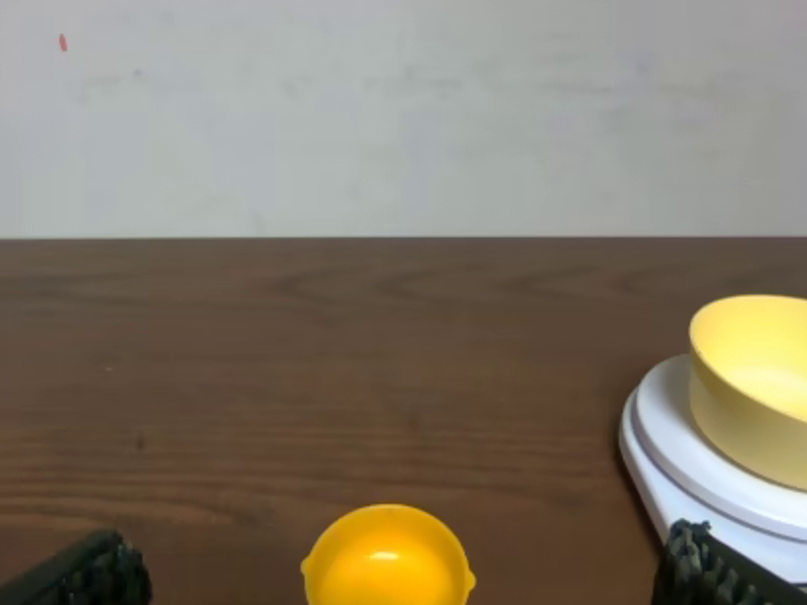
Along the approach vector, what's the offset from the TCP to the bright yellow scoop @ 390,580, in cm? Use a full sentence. To be level with the bright yellow scoop @ 390,580, the gripper must still advance 12.9 centimeters.
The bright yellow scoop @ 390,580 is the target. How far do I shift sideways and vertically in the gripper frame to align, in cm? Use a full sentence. To center the bright yellow scoop @ 390,580 on the tool axis, the gripper moves 0.7 centimeters left and 13.6 centimeters down.
